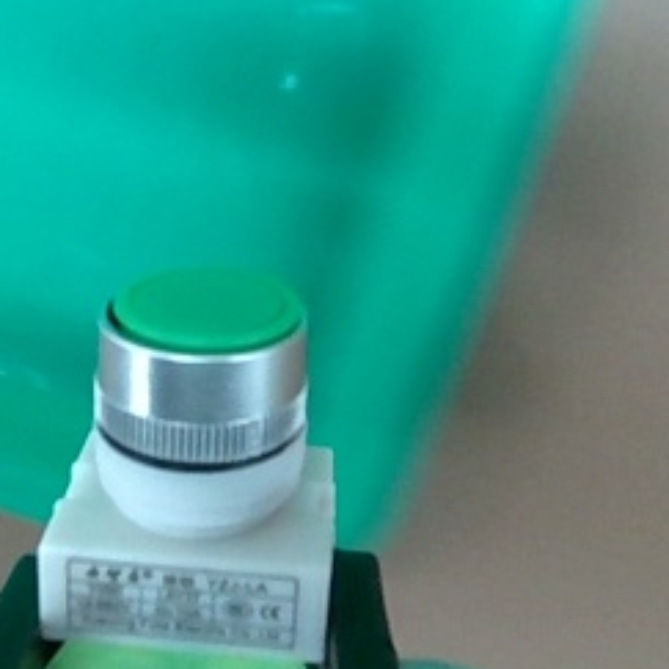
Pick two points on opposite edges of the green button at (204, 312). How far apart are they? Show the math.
Real size ≈ 2.6 cm
Edge pixels: (111, 312), (304, 312)
Apparent size = 304 − 111 = 193 px
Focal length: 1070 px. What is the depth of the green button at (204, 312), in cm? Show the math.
Distance = focal length × real size ÷ apparent size = 1070 × 2.6 ÷ 193 = 14.4 cm
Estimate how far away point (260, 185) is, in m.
0.282
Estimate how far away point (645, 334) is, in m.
0.281
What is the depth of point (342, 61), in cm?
26.9
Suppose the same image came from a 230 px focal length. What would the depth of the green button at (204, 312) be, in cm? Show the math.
Distance = focal length × real size ÷ apparent size = 230 × 2.6 ÷ 193 = 3.1 cm
